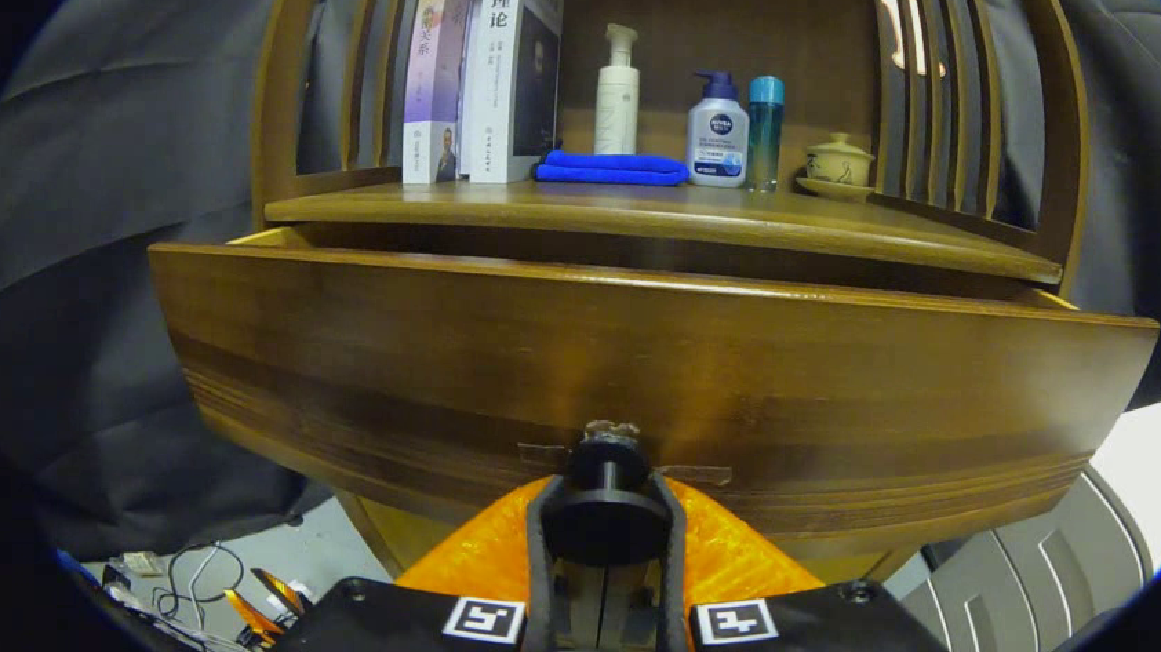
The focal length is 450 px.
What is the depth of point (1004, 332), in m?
0.12
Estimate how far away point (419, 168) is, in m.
0.35
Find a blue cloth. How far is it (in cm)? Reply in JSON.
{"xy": [611, 168], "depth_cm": 38.0}
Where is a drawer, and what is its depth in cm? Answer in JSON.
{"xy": [892, 416], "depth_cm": 13.1}
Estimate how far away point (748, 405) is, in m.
0.14
